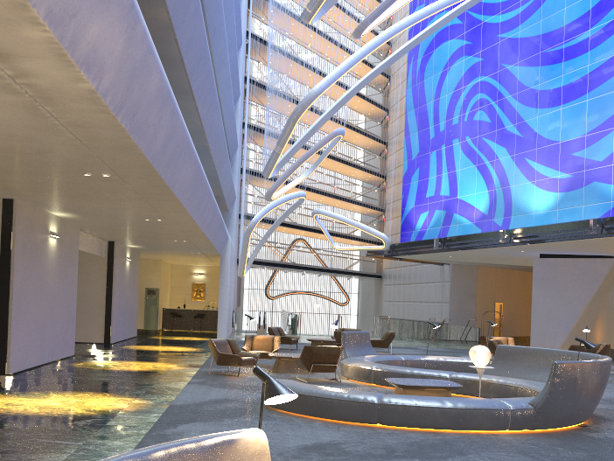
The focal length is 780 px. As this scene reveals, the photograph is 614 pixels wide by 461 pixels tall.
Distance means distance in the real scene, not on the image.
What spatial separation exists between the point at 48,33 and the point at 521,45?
3012 cm

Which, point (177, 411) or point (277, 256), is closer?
point (177, 411)

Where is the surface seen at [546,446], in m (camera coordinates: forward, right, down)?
(9.41, 2.92, 2.64)

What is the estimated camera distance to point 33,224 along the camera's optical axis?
1612cm

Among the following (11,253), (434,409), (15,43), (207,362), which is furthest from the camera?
(207,362)

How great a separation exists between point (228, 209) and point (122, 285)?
11426 millimetres

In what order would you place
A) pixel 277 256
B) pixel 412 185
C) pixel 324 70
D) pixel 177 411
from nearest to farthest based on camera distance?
pixel 177 411 < pixel 412 185 < pixel 277 256 < pixel 324 70

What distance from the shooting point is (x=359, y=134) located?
2262 inches

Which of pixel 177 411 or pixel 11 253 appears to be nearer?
pixel 177 411

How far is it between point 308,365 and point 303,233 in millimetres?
36768

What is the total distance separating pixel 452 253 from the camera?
3682 cm

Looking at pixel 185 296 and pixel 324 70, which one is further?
pixel 324 70

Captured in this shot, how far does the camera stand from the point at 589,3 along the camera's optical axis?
29408 mm

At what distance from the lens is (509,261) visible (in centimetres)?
3850

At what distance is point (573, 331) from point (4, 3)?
3077 centimetres

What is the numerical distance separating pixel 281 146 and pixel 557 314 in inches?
581

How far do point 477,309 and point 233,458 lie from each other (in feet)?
145

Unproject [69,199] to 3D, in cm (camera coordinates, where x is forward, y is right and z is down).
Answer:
(1496, -461, -60)

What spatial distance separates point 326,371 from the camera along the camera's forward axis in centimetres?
1606

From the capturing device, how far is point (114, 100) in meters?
7.61

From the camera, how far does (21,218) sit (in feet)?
50.1

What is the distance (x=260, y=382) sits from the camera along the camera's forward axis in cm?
1527

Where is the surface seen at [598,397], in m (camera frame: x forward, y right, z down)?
(11.31, 4.24, 2.43)
